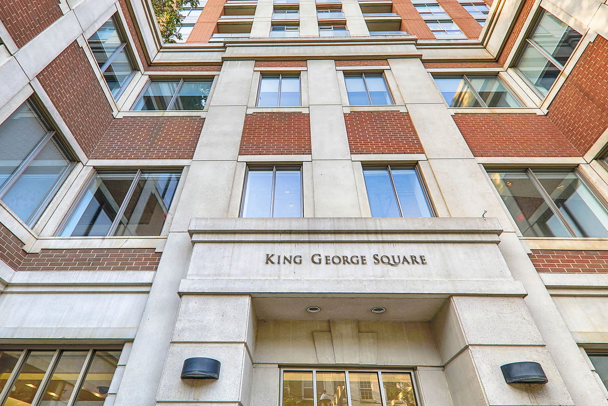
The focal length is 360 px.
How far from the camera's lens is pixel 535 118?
1055 cm

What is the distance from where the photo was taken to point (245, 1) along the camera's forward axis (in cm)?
2380

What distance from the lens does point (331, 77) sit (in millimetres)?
11523

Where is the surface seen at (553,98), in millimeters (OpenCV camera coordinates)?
(7007, -2994, 10402)

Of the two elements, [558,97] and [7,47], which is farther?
[558,97]

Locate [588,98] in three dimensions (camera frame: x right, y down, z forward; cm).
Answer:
(709, -264, 926)

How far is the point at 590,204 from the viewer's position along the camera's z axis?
8752mm

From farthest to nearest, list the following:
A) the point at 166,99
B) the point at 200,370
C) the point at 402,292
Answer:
the point at 166,99, the point at 402,292, the point at 200,370

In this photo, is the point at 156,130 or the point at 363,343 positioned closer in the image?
the point at 363,343

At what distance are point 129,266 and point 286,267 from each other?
10.6 feet

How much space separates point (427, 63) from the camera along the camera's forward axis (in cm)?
1273

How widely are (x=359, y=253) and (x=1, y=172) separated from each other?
703 cm

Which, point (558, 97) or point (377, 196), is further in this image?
point (558, 97)

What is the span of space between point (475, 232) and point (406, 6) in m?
20.7

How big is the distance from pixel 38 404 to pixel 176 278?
9.35 ft

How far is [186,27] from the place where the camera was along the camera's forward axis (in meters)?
20.6

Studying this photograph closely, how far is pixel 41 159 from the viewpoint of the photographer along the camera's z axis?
783cm

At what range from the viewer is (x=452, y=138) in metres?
9.46

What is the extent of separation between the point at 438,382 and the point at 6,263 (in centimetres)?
810

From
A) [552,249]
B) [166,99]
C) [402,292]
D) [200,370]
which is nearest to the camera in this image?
[200,370]

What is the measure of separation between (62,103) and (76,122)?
64cm

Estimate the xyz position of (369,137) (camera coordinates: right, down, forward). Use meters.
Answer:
(1.70, -1.77, 9.58)

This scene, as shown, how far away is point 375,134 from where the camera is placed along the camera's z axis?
9650 millimetres
